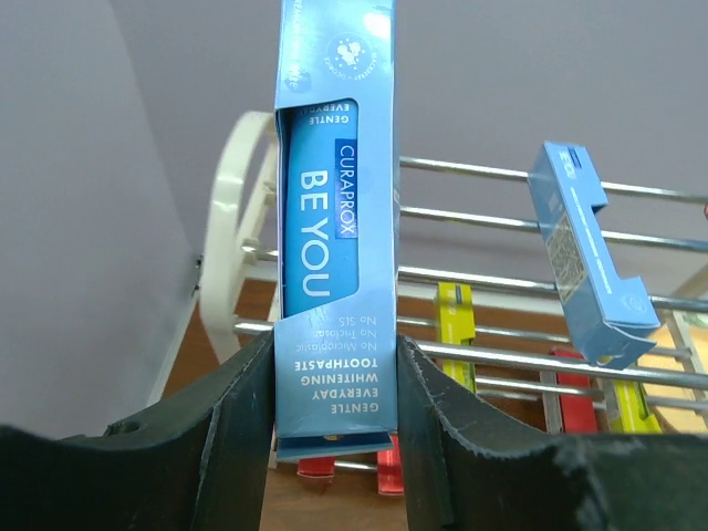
distance from the surface at (422, 288) to the surface at (417, 435) is roughly 627mm
The distance of the surface at (291, 337) from the surface at (84, 173) is about 398mm.
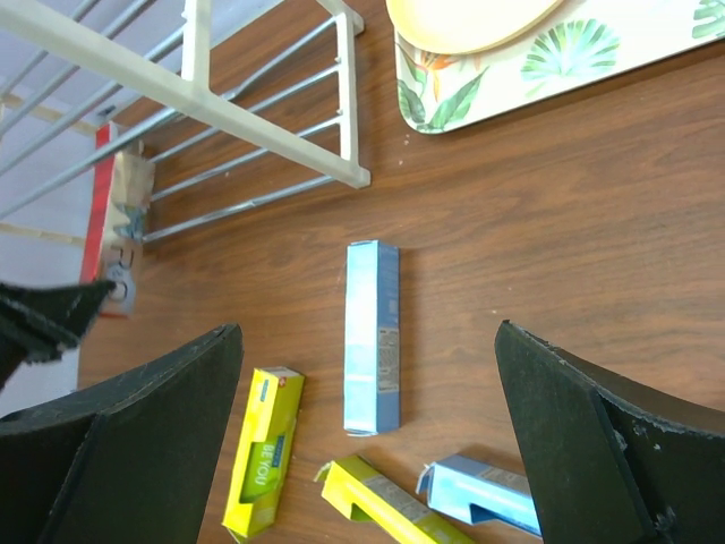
distance from the surface at (668, 460) to the surface at (509, 466) is roughly 294mm
The distance of the surface at (442, 159) from the surface at (317, 520) is about 356mm.
